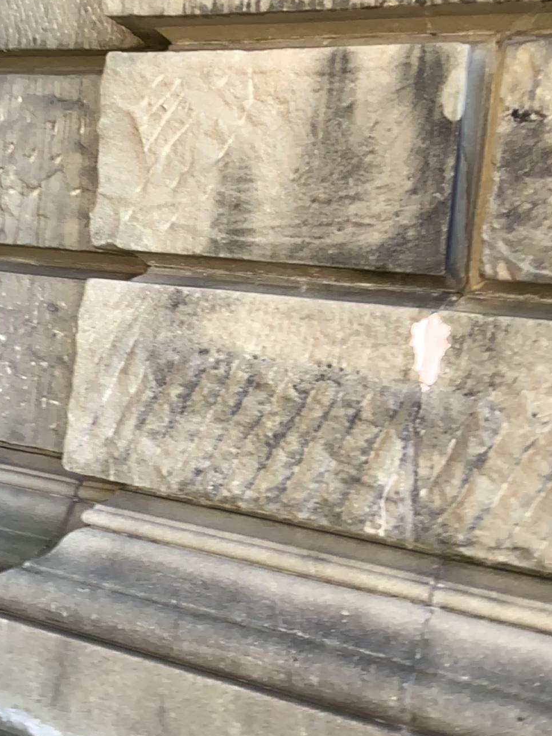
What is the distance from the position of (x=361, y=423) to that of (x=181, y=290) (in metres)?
0.50

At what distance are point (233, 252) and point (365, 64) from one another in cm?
46

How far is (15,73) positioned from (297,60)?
37.2 inches

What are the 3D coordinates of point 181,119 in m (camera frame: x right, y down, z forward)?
(-0.20, -0.53, 1.91)

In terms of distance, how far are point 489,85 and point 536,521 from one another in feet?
2.70

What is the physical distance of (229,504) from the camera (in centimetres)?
193

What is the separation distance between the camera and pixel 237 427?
73.6 inches

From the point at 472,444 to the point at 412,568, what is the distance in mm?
299

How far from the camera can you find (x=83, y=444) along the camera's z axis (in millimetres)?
1978

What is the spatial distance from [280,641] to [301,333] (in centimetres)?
60

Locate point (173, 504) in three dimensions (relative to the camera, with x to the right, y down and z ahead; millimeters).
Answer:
(-232, 307, 2049)

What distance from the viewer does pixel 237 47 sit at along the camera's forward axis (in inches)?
77.1

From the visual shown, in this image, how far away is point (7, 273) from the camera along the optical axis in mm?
2308

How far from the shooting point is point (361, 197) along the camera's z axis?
177cm

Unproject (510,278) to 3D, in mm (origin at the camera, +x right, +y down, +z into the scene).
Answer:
(435, -168, 1702)

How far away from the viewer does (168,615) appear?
185cm

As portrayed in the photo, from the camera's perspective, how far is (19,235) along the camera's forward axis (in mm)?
2268

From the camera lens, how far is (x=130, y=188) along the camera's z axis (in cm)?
197
